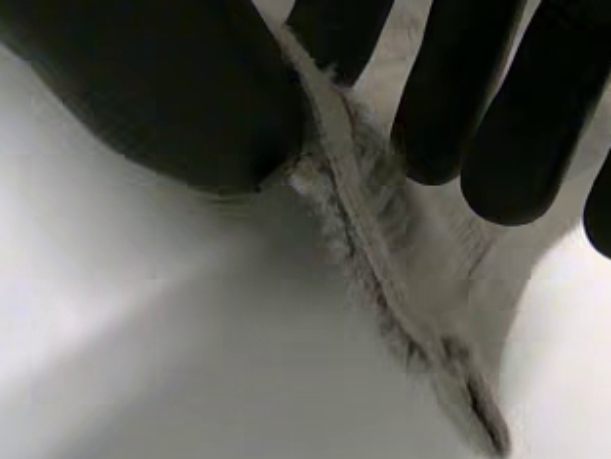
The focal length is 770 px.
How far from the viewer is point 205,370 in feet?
0.653

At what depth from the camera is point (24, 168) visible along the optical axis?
0.218 m

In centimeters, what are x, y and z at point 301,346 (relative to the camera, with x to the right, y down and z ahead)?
(-0.1, 3.2, 21.5)

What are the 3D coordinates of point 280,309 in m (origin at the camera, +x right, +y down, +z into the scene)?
(-0.007, 0.023, 0.220)

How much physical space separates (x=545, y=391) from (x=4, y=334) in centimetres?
15.7

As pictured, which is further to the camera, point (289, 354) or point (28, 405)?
point (289, 354)

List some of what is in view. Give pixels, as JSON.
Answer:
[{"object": "hem", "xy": [389, 270]}]

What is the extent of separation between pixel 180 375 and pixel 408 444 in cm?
6.4

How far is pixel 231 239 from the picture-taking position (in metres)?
0.230

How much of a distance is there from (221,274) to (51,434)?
0.064m

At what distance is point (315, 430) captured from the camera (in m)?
0.199

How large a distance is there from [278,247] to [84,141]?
6.4cm

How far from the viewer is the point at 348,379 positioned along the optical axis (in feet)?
0.698

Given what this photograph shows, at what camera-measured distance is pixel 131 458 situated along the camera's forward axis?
178mm

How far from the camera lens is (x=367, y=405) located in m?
0.210

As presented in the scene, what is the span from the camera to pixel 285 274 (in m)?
0.229
